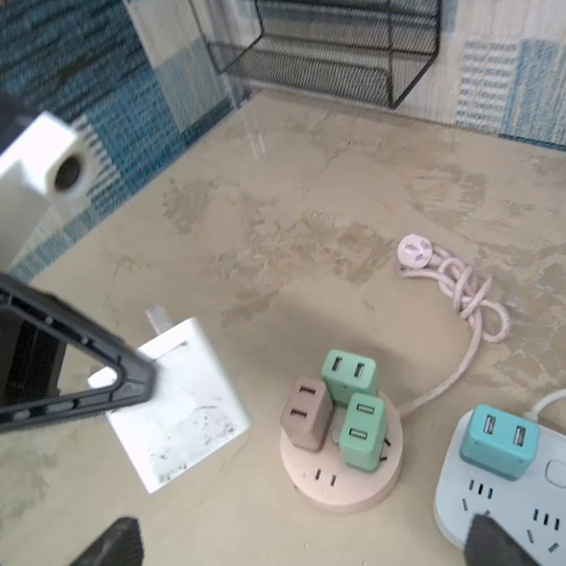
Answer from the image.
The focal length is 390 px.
For it to be horizontally centred in the picture, the charger would have to travel to the right.
direction to move the brown cube seen at 306,412 to reach the teal cube seen at 499,440, left or right: right
Carrying the charger to the two-slot outlet means a horizontal move to the right in the frame.
The vertical direction in the picture that takes the white strip to the charger is up.
toward the white strip, the camera-relative depth direction for the charger: farther
